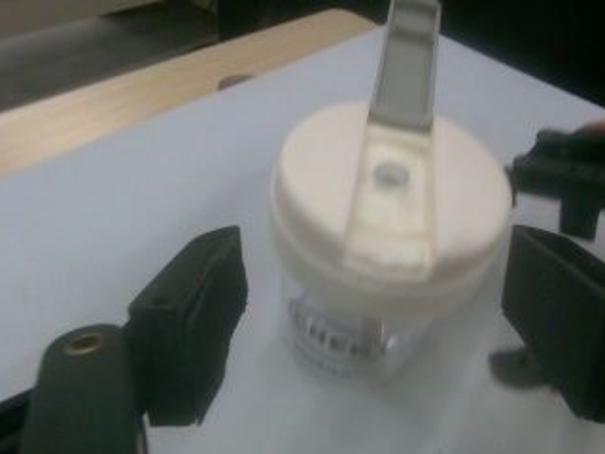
Work out how far the surface at x=103, y=101 is from the surface at x=377, y=142. Roughly is fine. Use a full sentence.
Answer: Measured point to point, the surface at x=103, y=101 and the surface at x=377, y=142 are 32 centimetres apart.
The surface at x=477, y=61: less than 100 centimetres from camera? (Y/N)
Answer: Y
Report the depth value at the cream lid at x=392, y=195. Roughly is fine. Use a full sentence.
Answer: In camera coordinates, the cream lid at x=392, y=195 has a depth of 12 centimetres.
